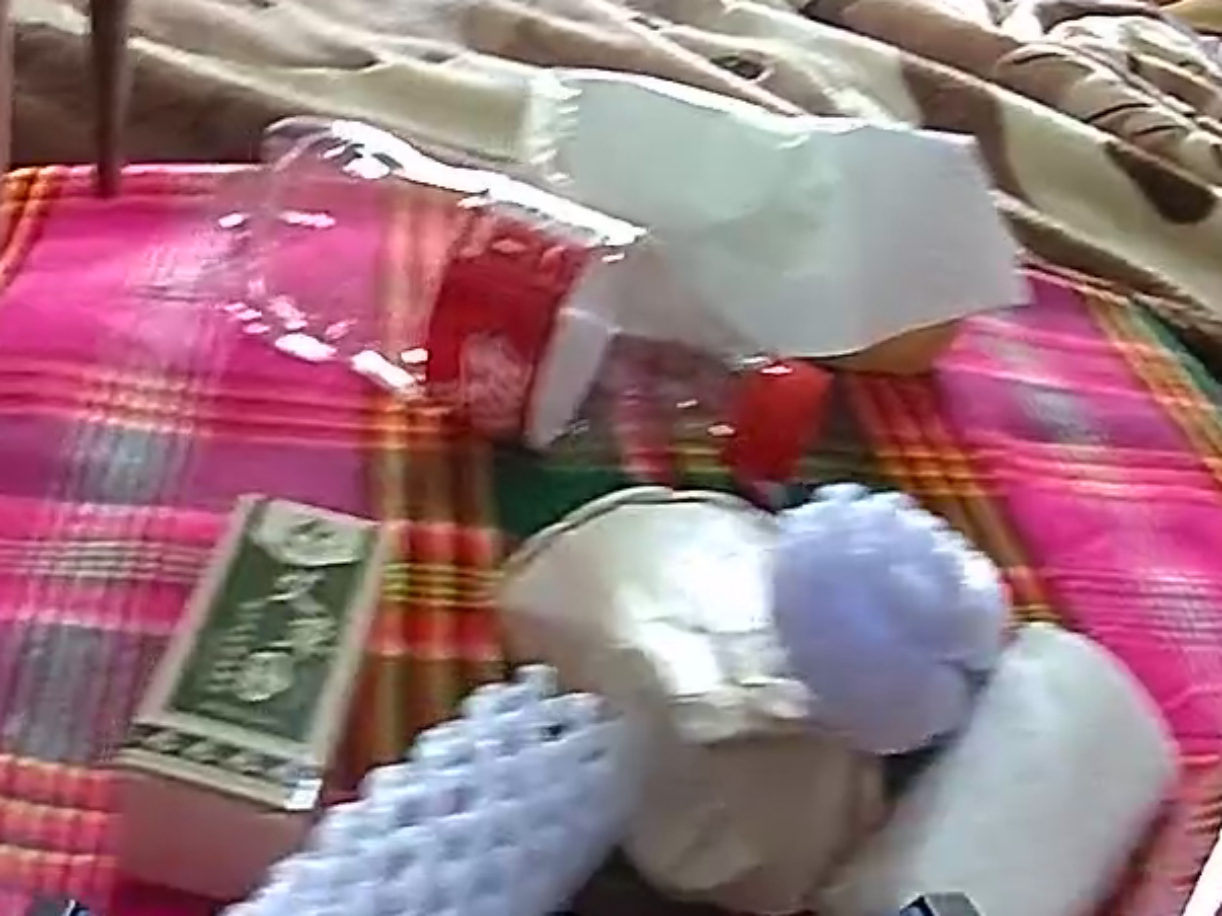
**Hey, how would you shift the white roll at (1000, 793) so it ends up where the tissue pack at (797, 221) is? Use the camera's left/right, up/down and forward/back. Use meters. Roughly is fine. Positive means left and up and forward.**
0.00, 0.14, 0.13

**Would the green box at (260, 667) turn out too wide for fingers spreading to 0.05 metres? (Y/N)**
N

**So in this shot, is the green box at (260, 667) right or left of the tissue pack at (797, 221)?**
left

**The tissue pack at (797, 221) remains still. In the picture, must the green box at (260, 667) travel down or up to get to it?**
up

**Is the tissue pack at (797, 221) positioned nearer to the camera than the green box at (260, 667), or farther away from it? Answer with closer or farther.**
farther

